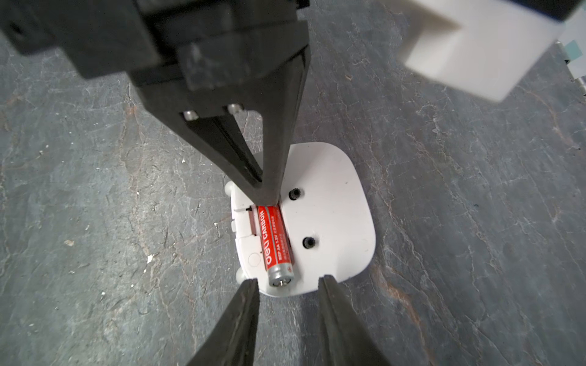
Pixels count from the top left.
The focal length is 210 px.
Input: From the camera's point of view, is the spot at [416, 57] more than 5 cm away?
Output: yep
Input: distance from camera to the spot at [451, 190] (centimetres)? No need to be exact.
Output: The spot at [451, 190] sits about 20 cm away.
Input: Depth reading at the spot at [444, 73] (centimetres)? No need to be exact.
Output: I'd say 6 cm.
